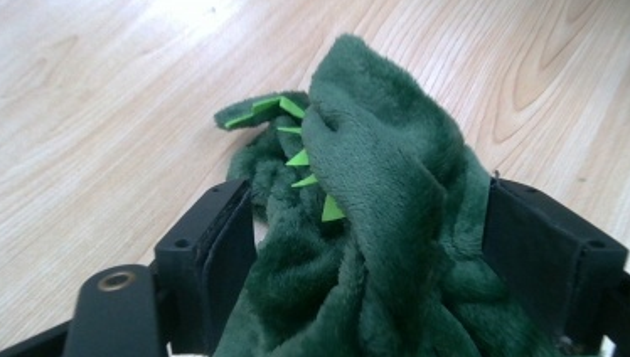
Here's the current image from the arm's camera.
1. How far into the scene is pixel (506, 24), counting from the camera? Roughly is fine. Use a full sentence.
The range from the camera to pixel (506, 24) is 25 centimeters.
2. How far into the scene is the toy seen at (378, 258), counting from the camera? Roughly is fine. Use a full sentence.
The range from the camera to the toy seen at (378, 258) is 10 centimeters.
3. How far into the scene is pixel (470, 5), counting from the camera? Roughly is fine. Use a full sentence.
The range from the camera to pixel (470, 5) is 25 centimeters.
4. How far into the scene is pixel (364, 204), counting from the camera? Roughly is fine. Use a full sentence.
The range from the camera to pixel (364, 204) is 11 centimeters.
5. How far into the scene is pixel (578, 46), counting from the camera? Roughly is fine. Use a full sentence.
The range from the camera to pixel (578, 46) is 24 centimeters.
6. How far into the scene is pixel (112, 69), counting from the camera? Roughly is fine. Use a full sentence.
The range from the camera to pixel (112, 69) is 25 centimeters.
